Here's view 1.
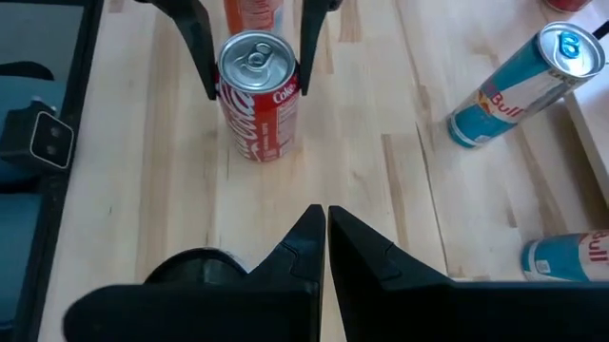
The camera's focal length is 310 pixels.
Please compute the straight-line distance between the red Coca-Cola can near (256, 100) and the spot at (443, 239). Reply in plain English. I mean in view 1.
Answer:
A string stretched from the red Coca-Cola can near (256, 100) to the spot at (443, 239) would measure 230 mm.
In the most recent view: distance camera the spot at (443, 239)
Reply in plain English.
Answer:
The spot at (443, 239) has a depth from the camera of 308 mm.
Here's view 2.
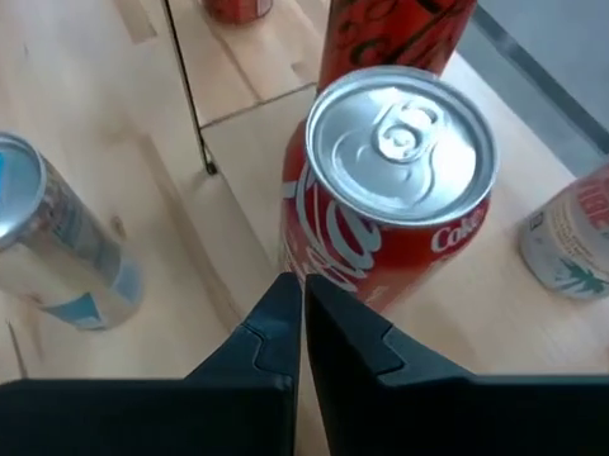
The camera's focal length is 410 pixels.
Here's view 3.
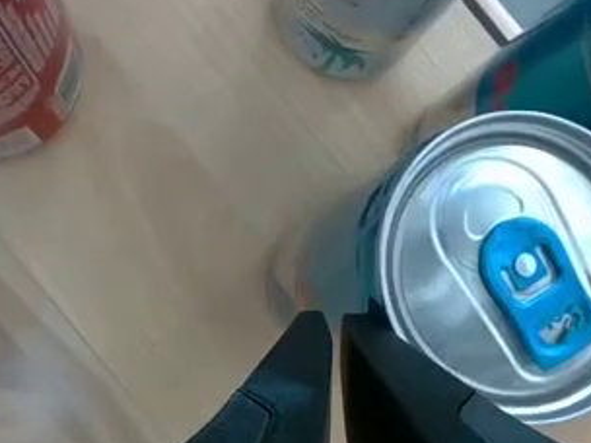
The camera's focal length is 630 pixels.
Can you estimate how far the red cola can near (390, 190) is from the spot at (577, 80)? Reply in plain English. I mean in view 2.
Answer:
The segment joining the spot at (577, 80) and the red cola can near (390, 190) has a length of 1842 mm.
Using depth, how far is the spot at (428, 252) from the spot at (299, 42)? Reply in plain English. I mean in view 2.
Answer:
The distance separating the spot at (428, 252) and the spot at (299, 42) is roughly 299 mm.
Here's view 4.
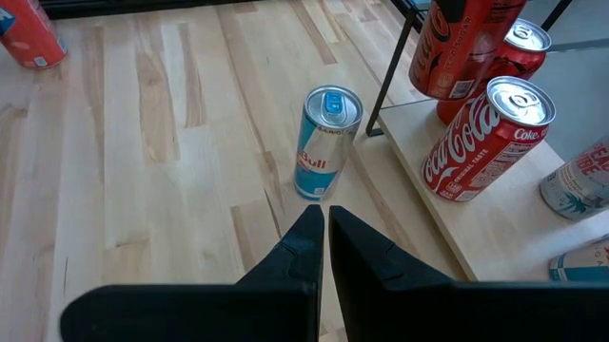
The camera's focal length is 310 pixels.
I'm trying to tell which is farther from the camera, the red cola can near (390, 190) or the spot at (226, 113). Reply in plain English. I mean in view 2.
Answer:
In terms of distance to the camera, between the red cola can near (390, 190) and the spot at (226, 113) the larger belongs to the spot at (226, 113).
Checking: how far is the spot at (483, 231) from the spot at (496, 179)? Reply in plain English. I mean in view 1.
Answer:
From the spot at (483, 231) to the spot at (496, 179) it is 63 mm.
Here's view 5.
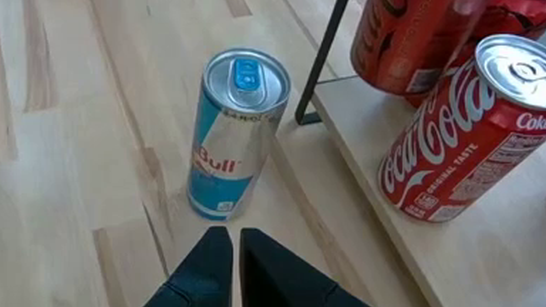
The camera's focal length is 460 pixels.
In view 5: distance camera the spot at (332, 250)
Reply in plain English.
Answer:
The spot at (332, 250) sits 370 mm from the camera.
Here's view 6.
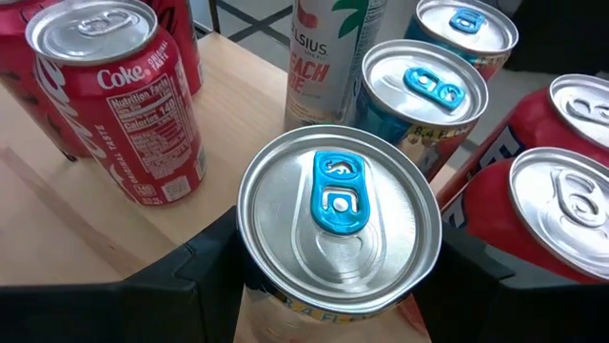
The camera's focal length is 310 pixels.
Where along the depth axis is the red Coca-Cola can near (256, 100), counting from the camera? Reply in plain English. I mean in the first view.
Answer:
The camera sees the red Coca-Cola can near (256, 100) at a depth of 212 mm.
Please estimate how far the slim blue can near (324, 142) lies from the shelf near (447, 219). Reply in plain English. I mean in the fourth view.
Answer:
In the real scene, the slim blue can near (324, 142) and the shelf near (447, 219) are separated by 158 mm, point to point.
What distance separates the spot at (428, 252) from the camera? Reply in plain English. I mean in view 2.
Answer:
Measured from the camera, the spot at (428, 252) is 124 mm away.
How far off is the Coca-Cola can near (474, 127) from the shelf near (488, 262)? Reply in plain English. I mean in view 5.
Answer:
The shelf near (488, 262) and the Coca-Cola can near (474, 127) sit about 122 mm from each other.
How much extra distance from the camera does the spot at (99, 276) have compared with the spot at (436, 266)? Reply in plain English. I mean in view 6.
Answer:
Relative to the spot at (436, 266), the spot at (99, 276) is further back by 157 mm.
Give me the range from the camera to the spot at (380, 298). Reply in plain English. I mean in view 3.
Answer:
The distance from the camera to the spot at (380, 298) is 100 mm.
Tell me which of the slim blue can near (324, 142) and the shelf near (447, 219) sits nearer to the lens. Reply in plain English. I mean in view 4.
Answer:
The nearer to the camera, of the slim blue can near (324, 142) and the shelf near (447, 219), is the slim blue can.
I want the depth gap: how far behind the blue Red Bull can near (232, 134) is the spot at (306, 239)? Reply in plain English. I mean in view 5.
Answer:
The difference in camera distance, the spot at (306, 239) minus the blue Red Bull can near (232, 134), is 97 mm.
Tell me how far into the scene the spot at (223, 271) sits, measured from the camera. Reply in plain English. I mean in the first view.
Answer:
The camera sees the spot at (223, 271) at a depth of 147 mm.
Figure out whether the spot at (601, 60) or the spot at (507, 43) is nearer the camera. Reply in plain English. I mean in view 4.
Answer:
The nearer to the camera, of the spot at (507, 43) and the spot at (601, 60), is the spot at (507, 43).
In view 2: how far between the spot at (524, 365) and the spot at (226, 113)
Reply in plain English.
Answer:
From the spot at (524, 365) to the spot at (226, 113) it is 262 mm.
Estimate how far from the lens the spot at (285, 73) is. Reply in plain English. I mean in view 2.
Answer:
The z-distance from the camera to the spot at (285, 73) is 349 mm.
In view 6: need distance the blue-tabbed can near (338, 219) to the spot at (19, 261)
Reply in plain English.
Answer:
The Euclidean distance from the blue-tabbed can near (338, 219) to the spot at (19, 261) measures 285 mm.
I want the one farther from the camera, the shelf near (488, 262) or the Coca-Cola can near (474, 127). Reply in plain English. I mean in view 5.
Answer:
Between the shelf near (488, 262) and the Coca-Cola can near (474, 127), the object deeper in the scene is the shelf.
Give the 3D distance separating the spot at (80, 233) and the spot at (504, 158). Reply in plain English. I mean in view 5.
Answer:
The spot at (80, 233) and the spot at (504, 158) sit about 282 mm from each other.
